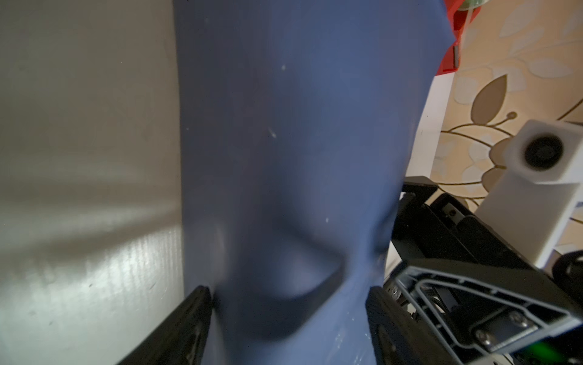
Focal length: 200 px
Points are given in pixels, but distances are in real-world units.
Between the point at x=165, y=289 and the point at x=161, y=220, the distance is 4.3 cm.
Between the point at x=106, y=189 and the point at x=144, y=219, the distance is 2.2 cm.
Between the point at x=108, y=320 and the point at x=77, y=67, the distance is 11.4 cm.
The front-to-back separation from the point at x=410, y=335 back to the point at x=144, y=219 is 4.4 cm.
